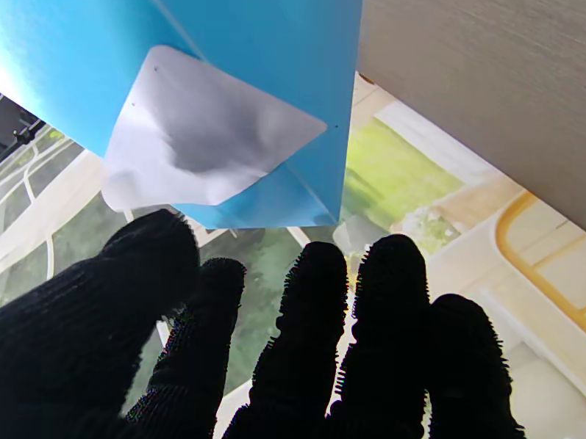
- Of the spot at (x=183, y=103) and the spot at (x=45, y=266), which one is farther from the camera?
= spot at (x=45, y=266)
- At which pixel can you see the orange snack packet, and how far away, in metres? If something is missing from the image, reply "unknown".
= unknown
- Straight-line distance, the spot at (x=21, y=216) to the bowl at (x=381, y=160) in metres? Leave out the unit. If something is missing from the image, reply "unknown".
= unknown
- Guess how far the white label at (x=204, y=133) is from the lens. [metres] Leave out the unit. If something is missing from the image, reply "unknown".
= 0.095
